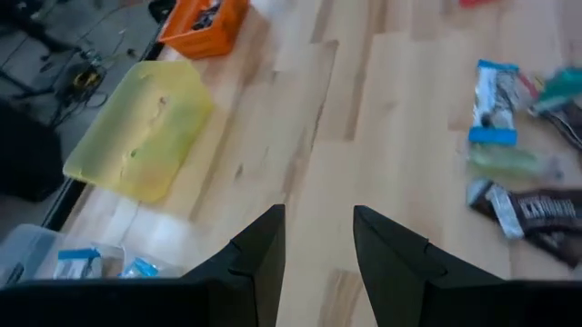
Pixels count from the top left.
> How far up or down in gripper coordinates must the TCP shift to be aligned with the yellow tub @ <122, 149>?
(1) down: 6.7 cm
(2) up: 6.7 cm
1
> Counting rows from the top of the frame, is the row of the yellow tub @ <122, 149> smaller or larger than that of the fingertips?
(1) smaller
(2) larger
1
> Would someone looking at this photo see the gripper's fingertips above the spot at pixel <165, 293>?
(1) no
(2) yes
2
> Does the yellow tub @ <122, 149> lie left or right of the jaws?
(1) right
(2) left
2
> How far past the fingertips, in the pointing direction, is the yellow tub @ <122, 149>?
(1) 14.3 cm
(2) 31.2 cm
2
